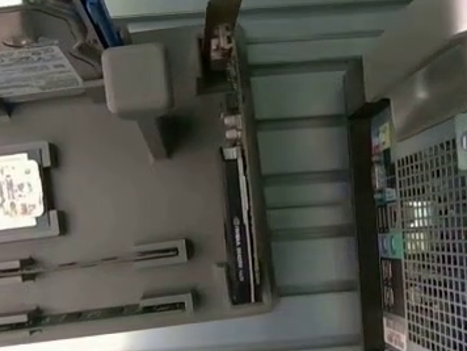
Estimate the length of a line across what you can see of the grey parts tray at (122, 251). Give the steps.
Physical size: about 16.5 cm
Edges: (94, 89), (125, 330)
Size in pixels = sqrt((125 - 94)^2 + (330 - 89)^2) = 243 px
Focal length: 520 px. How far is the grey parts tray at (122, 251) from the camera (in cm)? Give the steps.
Depth = focal length * physical size / size in pixels = 520 * 16.5 / 243 = 35.3 cm
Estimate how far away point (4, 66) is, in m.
0.283
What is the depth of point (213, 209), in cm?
36.1
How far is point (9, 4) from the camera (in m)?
0.219
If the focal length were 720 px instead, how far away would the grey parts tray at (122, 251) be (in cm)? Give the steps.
Depth = focal length * physical size / size in pixels = 720 * 16.5 / 243 = 48.9 cm
